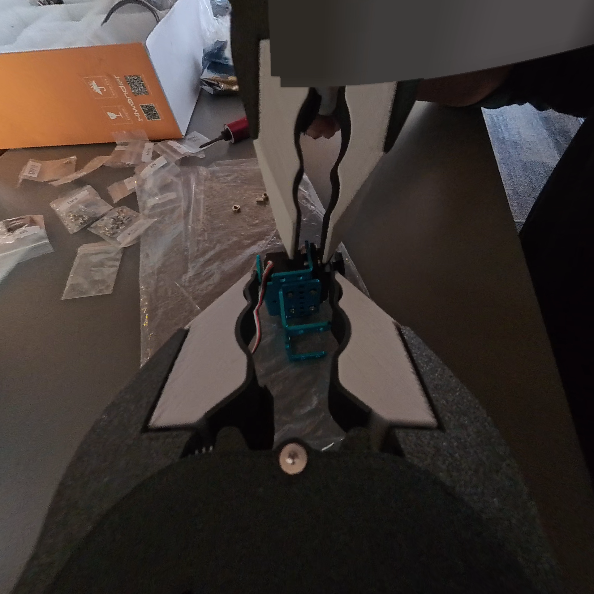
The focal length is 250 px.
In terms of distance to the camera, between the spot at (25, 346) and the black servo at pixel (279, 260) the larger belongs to the spot at (25, 346).
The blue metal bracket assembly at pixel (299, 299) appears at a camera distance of 16cm.
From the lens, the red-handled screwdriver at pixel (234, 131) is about 29cm away.
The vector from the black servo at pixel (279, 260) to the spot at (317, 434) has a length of 11cm.
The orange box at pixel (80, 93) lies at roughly 26cm from the camera.
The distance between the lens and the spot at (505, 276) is 20cm.
